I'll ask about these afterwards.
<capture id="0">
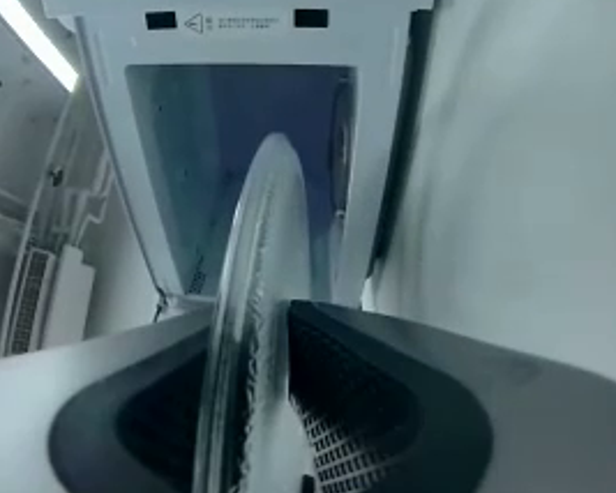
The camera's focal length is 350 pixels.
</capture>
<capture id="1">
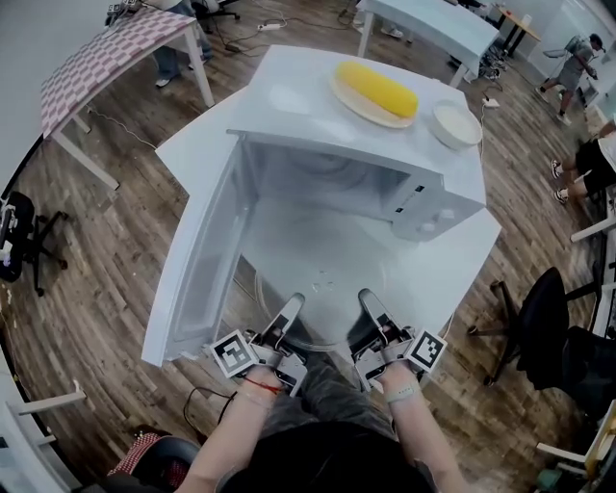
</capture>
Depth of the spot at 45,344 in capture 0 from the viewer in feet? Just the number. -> 8.3
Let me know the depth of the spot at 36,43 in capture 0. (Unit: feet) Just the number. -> 5.8
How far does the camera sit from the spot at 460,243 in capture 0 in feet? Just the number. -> 0.6
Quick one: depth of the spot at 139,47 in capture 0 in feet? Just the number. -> 0.6
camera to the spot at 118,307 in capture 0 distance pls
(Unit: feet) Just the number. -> 10.1
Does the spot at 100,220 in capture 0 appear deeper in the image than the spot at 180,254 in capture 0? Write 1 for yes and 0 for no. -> 1
